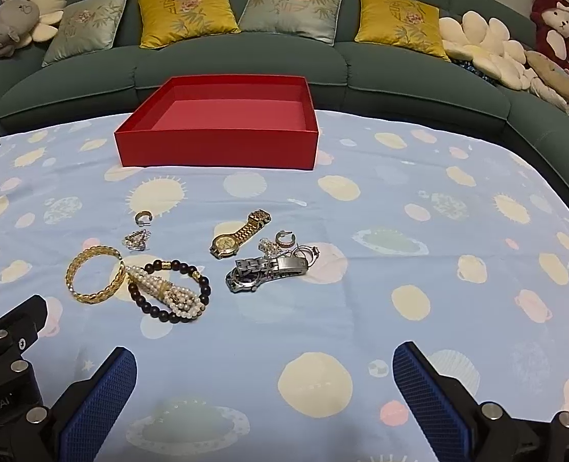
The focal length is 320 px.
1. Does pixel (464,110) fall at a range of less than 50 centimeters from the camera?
No.
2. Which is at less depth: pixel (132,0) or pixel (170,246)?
Pixel (170,246) is closer.
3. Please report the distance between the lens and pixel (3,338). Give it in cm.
The camera is 8.0 centimeters from pixel (3,338).
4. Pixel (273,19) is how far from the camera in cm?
About 111.5 centimeters.
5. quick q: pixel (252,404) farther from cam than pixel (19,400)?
Yes.
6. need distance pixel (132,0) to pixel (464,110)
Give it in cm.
~152.8 centimeters
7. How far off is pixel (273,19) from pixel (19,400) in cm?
Best guess: 142.1 centimeters.
